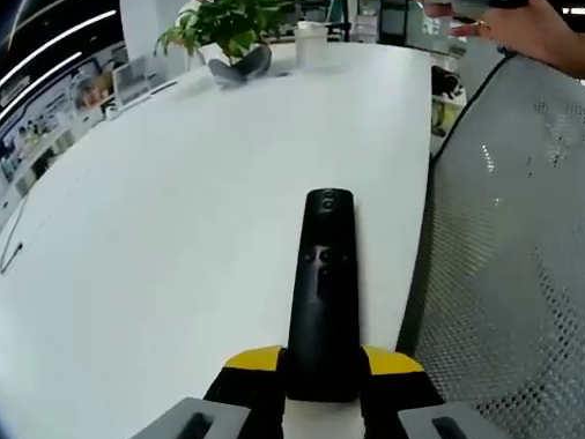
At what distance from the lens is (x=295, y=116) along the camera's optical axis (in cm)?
34.2

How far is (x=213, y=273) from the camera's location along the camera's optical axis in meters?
0.17

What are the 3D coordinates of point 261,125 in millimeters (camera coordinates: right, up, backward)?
(-47, 134, -332)

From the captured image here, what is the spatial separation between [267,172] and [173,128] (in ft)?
0.90

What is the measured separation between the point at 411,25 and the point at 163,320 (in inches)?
279.87

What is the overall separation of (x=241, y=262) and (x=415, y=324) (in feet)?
0.41

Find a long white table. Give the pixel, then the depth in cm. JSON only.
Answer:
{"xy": [176, 217], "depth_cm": 21.8}

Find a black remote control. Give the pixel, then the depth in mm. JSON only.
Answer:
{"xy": [323, 296], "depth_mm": 121}

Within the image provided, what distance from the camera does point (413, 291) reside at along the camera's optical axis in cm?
14.6

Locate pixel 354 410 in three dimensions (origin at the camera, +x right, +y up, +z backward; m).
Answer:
(0.028, -0.097, -0.093)

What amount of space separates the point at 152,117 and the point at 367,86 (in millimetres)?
507

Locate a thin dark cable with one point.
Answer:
(20, 246)

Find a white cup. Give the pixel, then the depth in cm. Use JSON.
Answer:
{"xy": [310, 45], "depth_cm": 49.2}

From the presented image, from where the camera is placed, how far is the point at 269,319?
139 millimetres

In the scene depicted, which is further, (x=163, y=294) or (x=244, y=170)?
(x=244, y=170)

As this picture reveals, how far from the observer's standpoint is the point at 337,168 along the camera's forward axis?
0.24 meters

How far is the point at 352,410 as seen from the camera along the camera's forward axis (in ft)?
0.31

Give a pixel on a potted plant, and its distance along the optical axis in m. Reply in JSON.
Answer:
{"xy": [228, 30], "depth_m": 0.488}

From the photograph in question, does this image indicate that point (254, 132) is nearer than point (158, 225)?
No

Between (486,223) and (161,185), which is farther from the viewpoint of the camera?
(161,185)

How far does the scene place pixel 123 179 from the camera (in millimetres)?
299

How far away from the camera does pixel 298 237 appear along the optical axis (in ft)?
0.59
